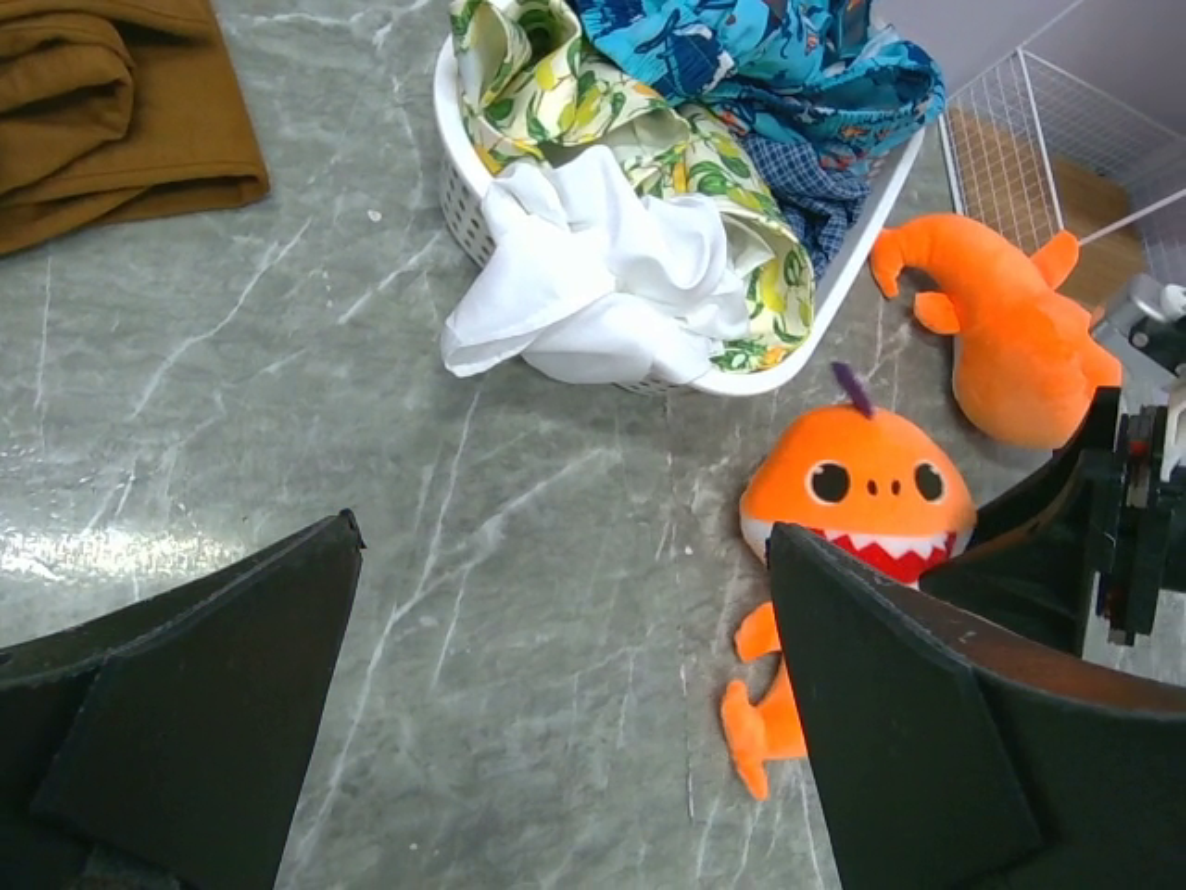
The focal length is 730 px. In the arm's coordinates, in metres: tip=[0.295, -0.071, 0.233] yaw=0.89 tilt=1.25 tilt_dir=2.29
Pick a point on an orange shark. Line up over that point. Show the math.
Orange shark: at (855, 473)
Going straight down, the gripper lands at: (358, 622)
Offset right in the picture ≈ 0.231 m
Offset up in the picture ≈ 0.084 m
Picture right, in the arm's axes = (cos(yaw), sin(yaw)) = (cos(0.89), sin(0.89)) = (0.629, 0.777)
Picture up, in the arm's axes = (-sin(yaw), cos(yaw)) = (-0.777, 0.629)
Move = offset right · picture right + offset up · picture up = 0.231 · (0.629, 0.777) + 0.084 · (-0.777, 0.629) = (0.080, 0.232) m
Goal = tip + move = (0.295, -0.071) + (0.080, 0.232) = (0.375, 0.161) m
Distance to move = √(0.080² + 0.232²) = 0.245 m
Lined up before moving (within 0.02 m)? 0.245 ≥ 0.02, so no
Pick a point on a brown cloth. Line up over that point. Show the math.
Brown cloth: at (125, 125)
Going straight down, the gripper lands at: (358, 622)
Offset right in the picture ≈ -0.128 m
Offset up in the picture ≈ 0.192 m
Picture right, in the arm's axes = (cos(yaw), sin(yaw)) = (cos(0.89), sin(0.89)) = (0.629, 0.777)
Picture up, in the arm's axes = (-sin(yaw), cos(yaw)) = (-0.777, 0.629)
Move = offset right · picture right + offset up · picture up = -0.128 · (0.629, 0.777) + 0.192 · (-0.777, 0.629) = (-0.230, 0.021) m
Goal = tip + move = (0.295, -0.071) + (-0.230, 0.021) = (0.065, -0.050) m
Distance to move = √((-0.230)² + 0.021²) = 0.231 m
Lined up before moving (within 0.02 m)? 0.231 ≥ 0.02, so no
